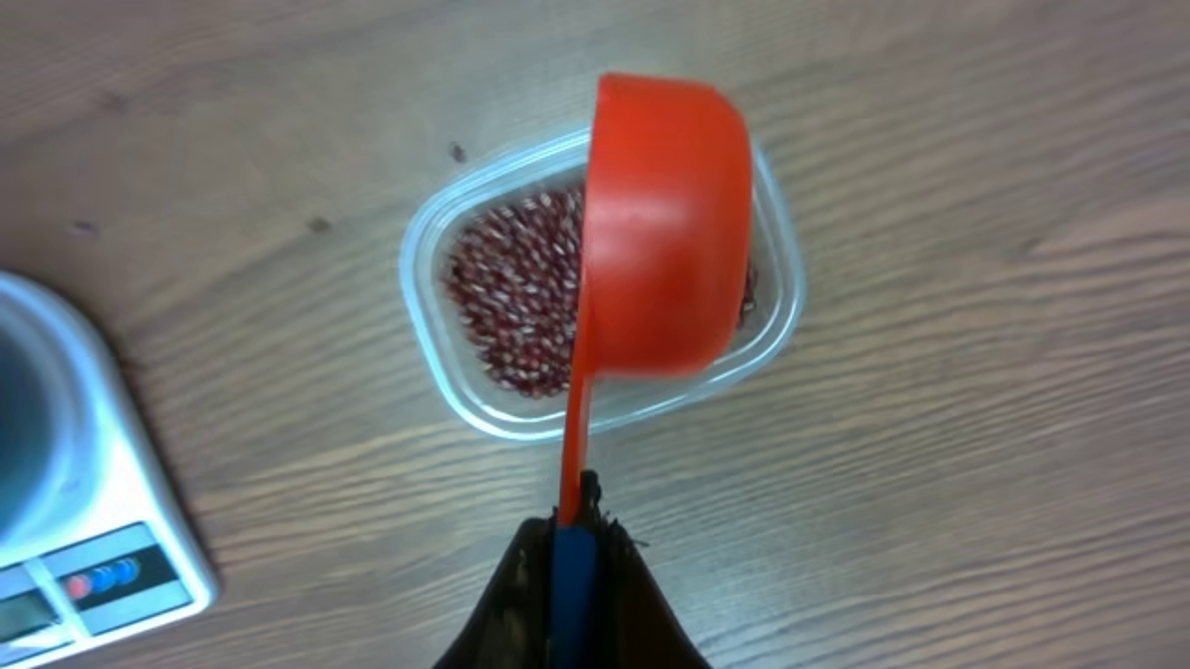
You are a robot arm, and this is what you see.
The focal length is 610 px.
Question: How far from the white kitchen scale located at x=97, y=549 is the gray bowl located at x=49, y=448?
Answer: Approximately 6.8 centimetres.

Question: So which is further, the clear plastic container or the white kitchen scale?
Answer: The white kitchen scale is deeper.

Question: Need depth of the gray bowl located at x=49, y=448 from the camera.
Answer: It's 29.1 centimetres away.

